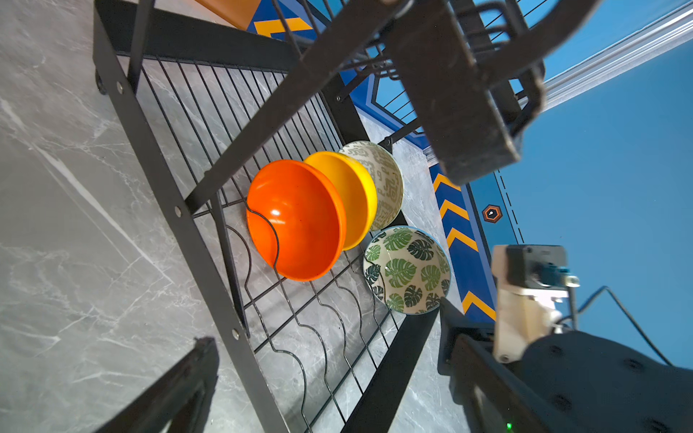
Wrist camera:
* **Vertical fingertip aim correction toward the dish rack at (227, 100) (wrist cam):** Up
* **wrist-cam end effector alignment to the yellow bowl at (345, 172):** Right 7 mm, up 9 mm
* **the yellow bowl at (345, 172) ahead of fingertips along the tool axis:** 183 mm
* **the orange bowl at (292, 193) forward offset from the fingertips along the approach axis:** 170 mm
* **the dish rack at (227, 100) along-axis distance ahead of gripper:** 261 mm
* **remaining stroke from the fingertips to the leaf bowl at (405, 259):** 250 mm
* **left or right from the jaws to the leaf bowl at (405, 259):** Right
